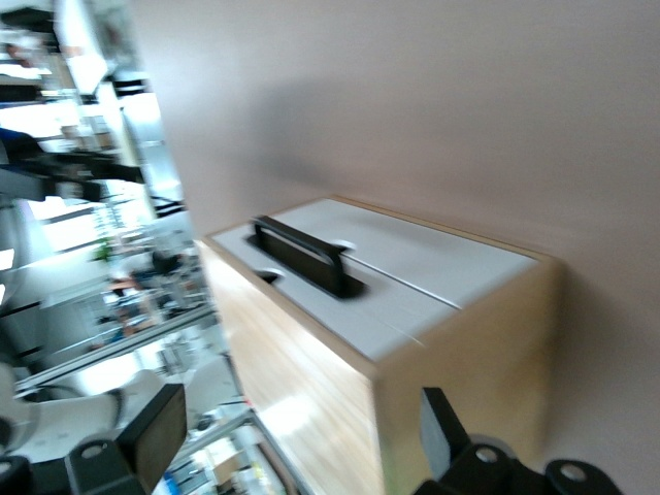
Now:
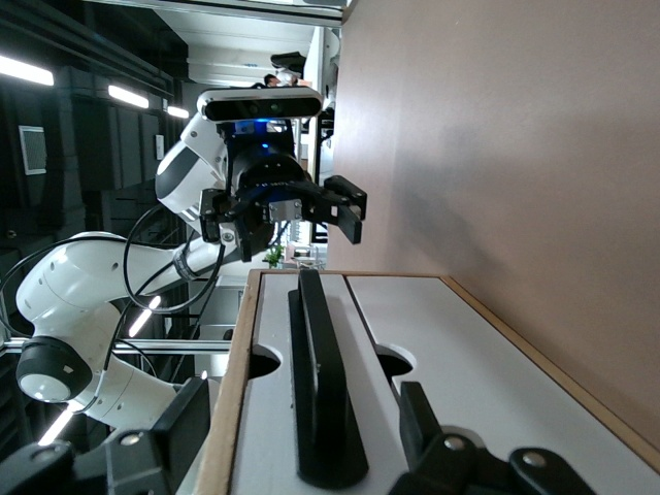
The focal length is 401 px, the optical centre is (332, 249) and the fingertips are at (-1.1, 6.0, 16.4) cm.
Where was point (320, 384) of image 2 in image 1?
[332, 259]
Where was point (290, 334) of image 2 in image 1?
[271, 258]
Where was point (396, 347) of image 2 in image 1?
[338, 241]
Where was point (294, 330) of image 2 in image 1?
[274, 254]
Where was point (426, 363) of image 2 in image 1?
[360, 243]
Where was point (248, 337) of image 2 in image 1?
[245, 268]
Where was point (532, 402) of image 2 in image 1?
[422, 239]
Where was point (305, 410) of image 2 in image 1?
[324, 280]
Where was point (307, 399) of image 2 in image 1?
[322, 274]
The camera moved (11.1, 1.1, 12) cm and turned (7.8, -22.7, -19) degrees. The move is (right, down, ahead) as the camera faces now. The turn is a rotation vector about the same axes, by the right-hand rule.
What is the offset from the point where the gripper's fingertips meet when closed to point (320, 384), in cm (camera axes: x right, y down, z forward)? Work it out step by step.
Same point in image 1: (332, 259)
Lens distortion: small
Without the rotation = (332, 259) rotated by (-7.8, 22.7, 19) degrees = (484, 344)
Shift in x = 484 - 320 = 164 px
Pixels from centre = 484 - 332 = 152 px
Depth = (focal length · move right - pixels from centre · move ahead) / shift = (401 · 11.1 - 152 · 12) / 164 = (4451.1 - 1824) / 164 = 2627.1 / 164 = 16.0 cm
Right of the camera = (x - centre x) · depth / focal length = (320 - 332) · 16.0 / 401 = -0.5 cm
Down from the camera = (y - centre y) · depth / focal length = (384 - 249) · 16.0 / 401 = 5.4 cm
From the fingertips = (right, down, depth) - fingertips = (-0.5, 5.4, 16.0) - (-1.1, 6.0, 16.4) = (0.6, -0.6, -0.4) cm
Between the fingers? yes
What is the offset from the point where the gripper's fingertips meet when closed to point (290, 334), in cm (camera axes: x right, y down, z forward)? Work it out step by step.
Same point in image 1: (271, 258)
Lens distortion: small
Without the rotation = (271, 258) rotated by (-7.8, 22.7, 19) degrees = (421, 319)
Shift in x = 421 - 290 = 131 px
Pixels from centre = 421 - 332 = 89 px
Depth = (focal length · move right - pixels from centre · move ahead) / shift = (401 · 11.1 - 89 · 12) / 131 = (4451.1 - 1068) / 131 = 3383.1 / 131 = 25.8 cm
Right of the camera = (x - centre x) · depth / focal length = (290 - 332) · 25.8 / 401 = -2.7 cm
Down from the camera = (y - centre y) · depth / focal length = (334 - 249) · 25.8 / 401 = 5.5 cm
From the fingertips = (right, down, depth) - fingertips = (-2.7, 5.5, 25.8) - (-1.1, 6.0, 16.4) = (-1.6, -0.5, 9.4) cm
Between the fingers? no
